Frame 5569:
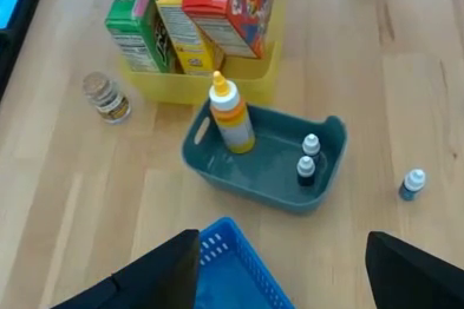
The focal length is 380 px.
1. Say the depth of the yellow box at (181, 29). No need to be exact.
16 in
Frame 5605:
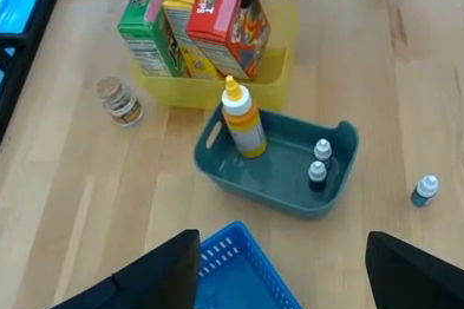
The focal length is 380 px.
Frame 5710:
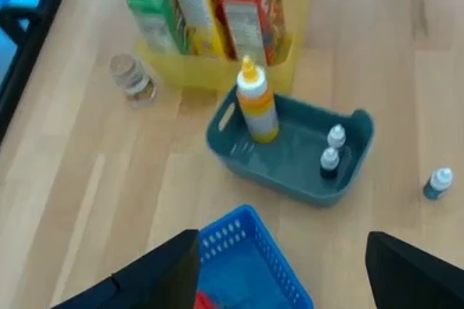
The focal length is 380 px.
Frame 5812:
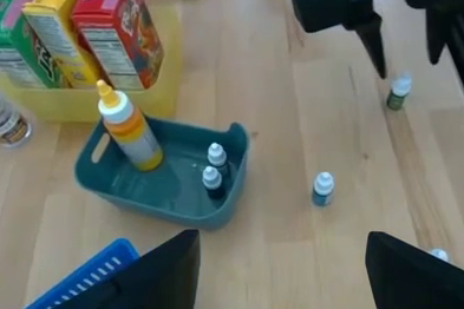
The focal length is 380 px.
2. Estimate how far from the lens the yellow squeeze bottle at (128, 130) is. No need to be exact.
14 in
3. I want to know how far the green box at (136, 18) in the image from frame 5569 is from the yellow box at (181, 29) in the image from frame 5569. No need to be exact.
2 in
